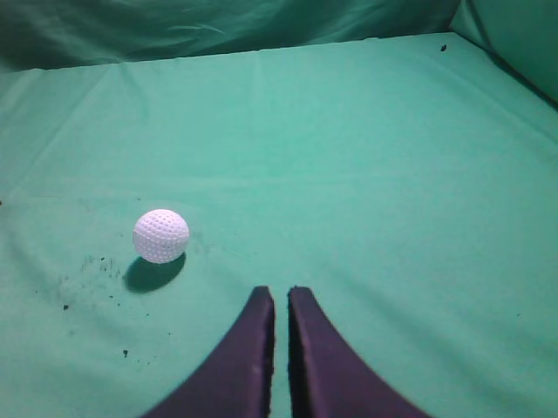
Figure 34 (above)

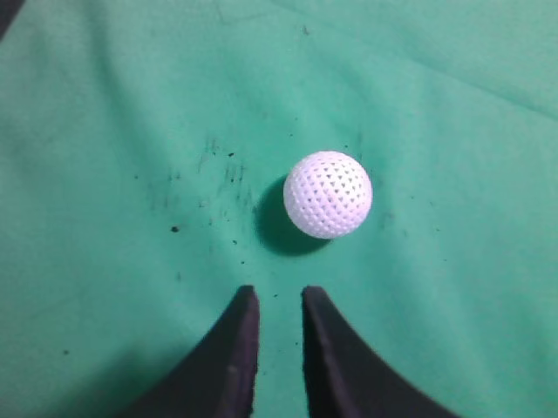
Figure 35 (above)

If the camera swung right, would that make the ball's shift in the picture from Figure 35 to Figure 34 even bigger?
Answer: yes
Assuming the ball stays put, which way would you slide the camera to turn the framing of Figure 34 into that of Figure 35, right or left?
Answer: left
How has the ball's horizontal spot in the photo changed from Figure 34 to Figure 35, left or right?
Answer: right
